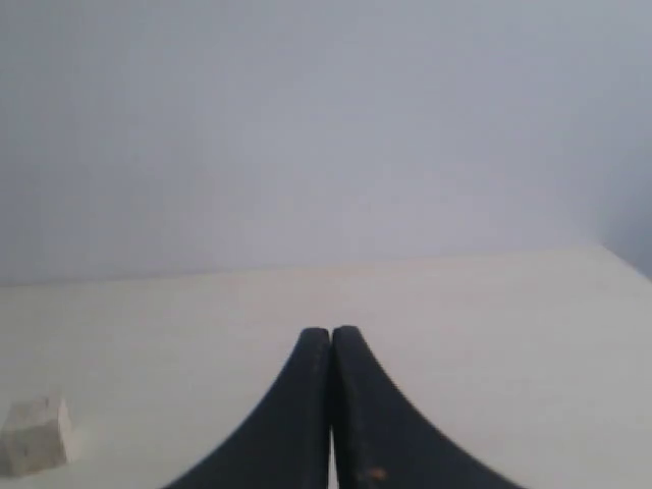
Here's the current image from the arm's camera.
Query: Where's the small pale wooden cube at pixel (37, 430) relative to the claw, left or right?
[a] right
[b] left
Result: b
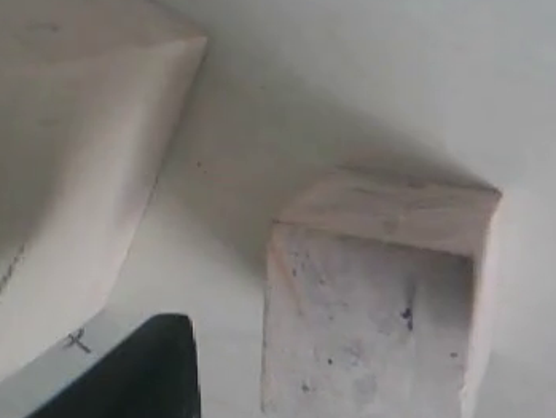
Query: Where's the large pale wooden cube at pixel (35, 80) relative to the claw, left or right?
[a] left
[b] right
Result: a
